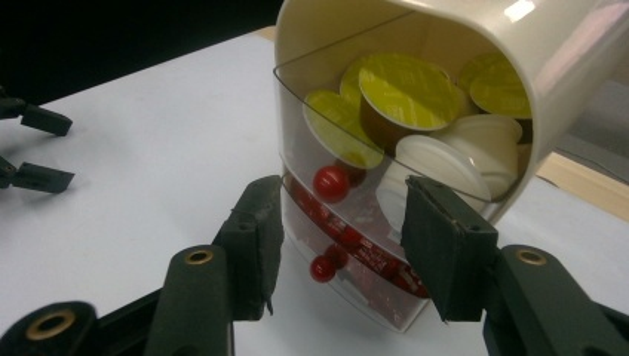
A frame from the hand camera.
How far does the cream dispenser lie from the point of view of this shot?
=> 0.105 m
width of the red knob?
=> 0.017 m
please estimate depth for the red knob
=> 0.145 m
